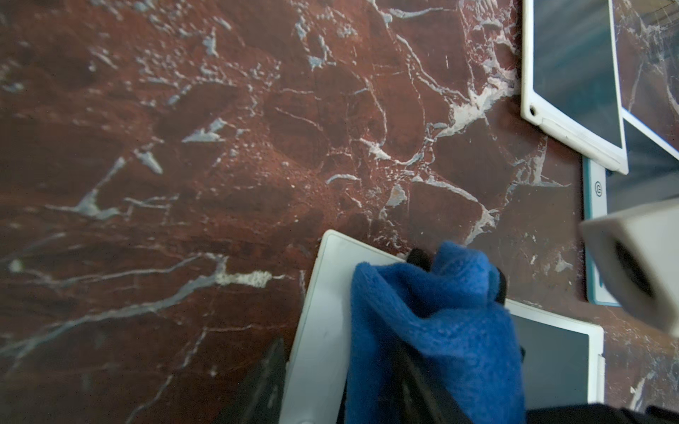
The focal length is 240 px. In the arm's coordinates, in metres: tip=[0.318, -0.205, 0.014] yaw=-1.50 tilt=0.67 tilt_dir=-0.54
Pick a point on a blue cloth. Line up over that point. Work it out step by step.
Blue cloth: pixel (437, 310)
Spot straight below the gripper: (327, 332)
Error right in the picture ≈ 0.032 m
Error up in the picture ≈ 0.015 m
Picture right, in the arm's axes = (cos(yaw), sin(yaw)) = (cos(-1.50), sin(-1.50)) = (0.071, -0.997)
Picture up, in the arm's axes = (-sin(yaw), cos(yaw)) = (0.997, 0.071)
Move = error right * picture right + error up * picture up = 0.032 * (0.071, -0.997) + 0.015 * (0.997, 0.071) = (0.017, -0.031) m
Goal = tip + move = (0.318, -0.205) + (0.017, -0.031) = (0.335, -0.236) m
Distance to move = sqrt(0.017^2 + (-0.031)^2) = 0.035 m
Lined up before moving (within 0.02 m)? 0.035 >= 0.02, so no
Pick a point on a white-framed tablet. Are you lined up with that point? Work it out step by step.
White-framed tablet: pixel (571, 103)
Spot straight below the gripper: (327, 332)
Error right in the picture ≈ 0.212 m
Error up in the picture ≈ 0.138 m
Picture right, in the arm's axes = (cos(yaw), sin(yaw)) = (cos(-1.50), sin(-1.50)) = (0.071, -0.997)
Picture up, in the arm's axes = (-sin(yaw), cos(yaw)) = (0.997, 0.071)
Move = error right * picture right + error up * picture up = 0.212 * (0.071, -0.997) + 0.138 * (0.997, 0.071) = (0.153, -0.202) m
Goal = tip + move = (0.318, -0.205) + (0.153, -0.202) = (0.471, -0.407) m
Distance to move = sqrt(0.153^2 + (-0.202)^2) = 0.253 m
Lined up (within 0.02 m)? 0.253 >= 0.02, so no
